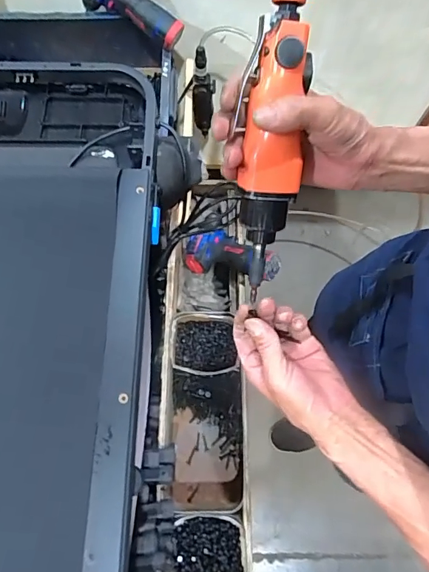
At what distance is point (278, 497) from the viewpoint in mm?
1281

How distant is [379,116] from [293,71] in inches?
39.19

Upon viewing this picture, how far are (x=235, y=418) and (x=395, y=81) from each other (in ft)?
3.029

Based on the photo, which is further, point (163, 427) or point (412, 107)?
point (412, 107)

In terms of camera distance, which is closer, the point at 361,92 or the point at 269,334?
the point at 269,334

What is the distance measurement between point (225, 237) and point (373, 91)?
0.636m

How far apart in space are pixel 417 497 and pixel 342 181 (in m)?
0.281

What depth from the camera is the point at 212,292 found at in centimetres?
88.2

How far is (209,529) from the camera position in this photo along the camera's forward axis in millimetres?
715

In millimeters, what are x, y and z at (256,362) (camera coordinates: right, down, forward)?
(43, 77, 454)

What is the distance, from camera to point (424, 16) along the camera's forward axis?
92.6 cm

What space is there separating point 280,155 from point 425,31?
0.896 m

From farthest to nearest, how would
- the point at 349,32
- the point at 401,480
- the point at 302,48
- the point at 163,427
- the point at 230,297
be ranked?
the point at 349,32 > the point at 230,297 > the point at 163,427 > the point at 401,480 > the point at 302,48

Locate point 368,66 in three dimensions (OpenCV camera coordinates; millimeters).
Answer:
(382, -547, 1048)

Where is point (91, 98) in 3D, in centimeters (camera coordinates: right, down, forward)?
(-18.8, -28.7, 64.4)

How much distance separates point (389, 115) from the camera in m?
1.178

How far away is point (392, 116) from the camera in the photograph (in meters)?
1.181

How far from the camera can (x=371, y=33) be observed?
3.162ft

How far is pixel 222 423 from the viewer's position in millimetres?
796

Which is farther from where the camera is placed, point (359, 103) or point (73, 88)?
point (359, 103)

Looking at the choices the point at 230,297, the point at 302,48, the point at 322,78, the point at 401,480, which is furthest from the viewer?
the point at 322,78

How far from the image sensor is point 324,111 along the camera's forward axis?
12.65 inches

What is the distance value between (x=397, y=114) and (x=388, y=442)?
103.6cm
